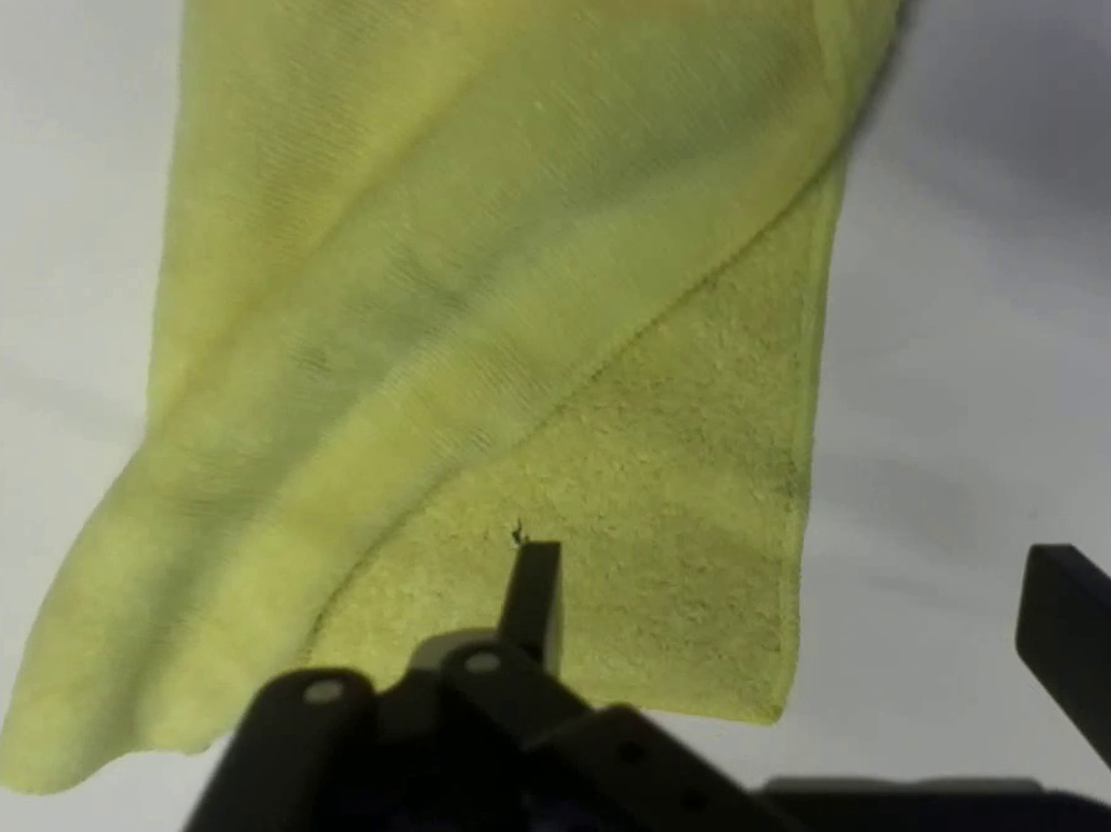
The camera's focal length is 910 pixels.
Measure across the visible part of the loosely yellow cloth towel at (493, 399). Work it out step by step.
Real span ≈ 17.7 cm
Edge pixels: (154, 347), (808, 449)
Apparent span = √((808 − 154)² + (449 − 347)²) = 662 px
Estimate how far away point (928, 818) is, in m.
0.089
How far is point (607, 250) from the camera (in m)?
0.219
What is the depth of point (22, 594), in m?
0.288
